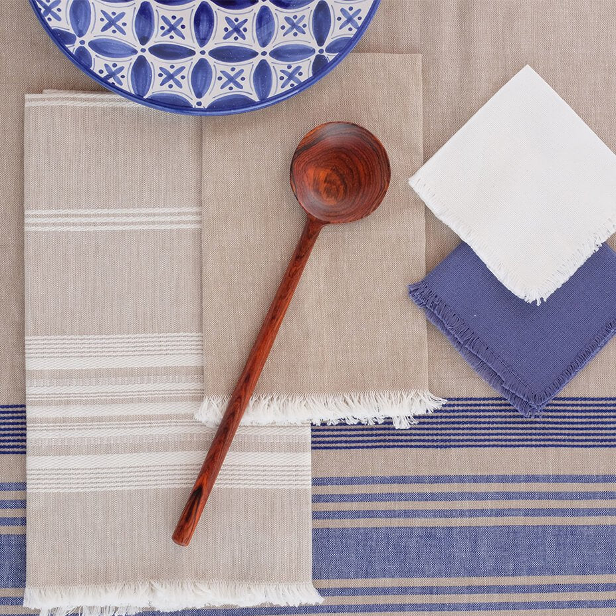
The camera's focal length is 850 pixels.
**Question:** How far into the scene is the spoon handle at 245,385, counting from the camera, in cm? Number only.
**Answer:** 62.2

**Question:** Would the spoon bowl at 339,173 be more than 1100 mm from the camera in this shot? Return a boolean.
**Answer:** False

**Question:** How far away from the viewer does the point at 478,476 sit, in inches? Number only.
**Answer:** 26.4

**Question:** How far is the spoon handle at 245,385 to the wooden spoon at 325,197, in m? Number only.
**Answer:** 0.151

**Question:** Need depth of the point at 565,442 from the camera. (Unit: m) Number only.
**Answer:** 0.672

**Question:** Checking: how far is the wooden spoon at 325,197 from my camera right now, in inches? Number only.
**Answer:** 24.9

